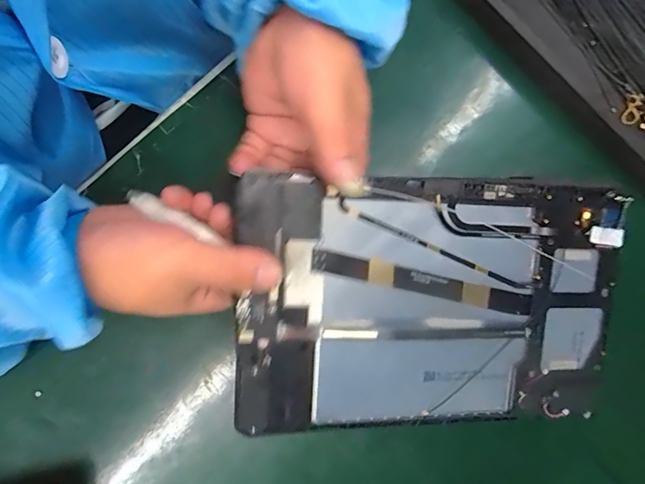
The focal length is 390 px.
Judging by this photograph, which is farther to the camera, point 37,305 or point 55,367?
point 55,367

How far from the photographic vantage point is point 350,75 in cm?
20.7

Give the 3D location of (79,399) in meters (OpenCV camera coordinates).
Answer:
(-0.167, 0.108, 0.255)

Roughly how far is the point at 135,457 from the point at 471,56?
0.402 metres

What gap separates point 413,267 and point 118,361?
0.688 feet

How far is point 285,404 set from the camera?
226 mm

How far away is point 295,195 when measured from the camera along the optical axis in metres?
0.214

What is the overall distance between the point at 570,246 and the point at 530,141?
0.128m

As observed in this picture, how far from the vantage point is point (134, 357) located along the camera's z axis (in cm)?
26.7

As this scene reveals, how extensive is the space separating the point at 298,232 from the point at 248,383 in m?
0.090

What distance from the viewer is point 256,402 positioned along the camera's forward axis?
8.69 inches

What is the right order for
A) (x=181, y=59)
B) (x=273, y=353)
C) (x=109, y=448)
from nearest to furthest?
(x=273, y=353) → (x=109, y=448) → (x=181, y=59)

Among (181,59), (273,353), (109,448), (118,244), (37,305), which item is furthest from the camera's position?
(181,59)

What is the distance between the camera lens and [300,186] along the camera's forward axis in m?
0.214

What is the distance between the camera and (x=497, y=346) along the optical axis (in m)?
0.250

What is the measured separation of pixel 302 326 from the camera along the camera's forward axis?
22.3 centimetres

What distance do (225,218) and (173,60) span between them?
14.4 centimetres

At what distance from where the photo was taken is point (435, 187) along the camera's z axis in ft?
0.760

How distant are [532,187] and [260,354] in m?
0.190

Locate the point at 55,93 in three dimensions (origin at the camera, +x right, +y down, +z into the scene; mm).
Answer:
(-150, -84, 208)

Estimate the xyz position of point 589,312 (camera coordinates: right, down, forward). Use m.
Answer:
(0.171, 0.046, 0.269)

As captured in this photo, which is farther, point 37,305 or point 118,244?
point 118,244
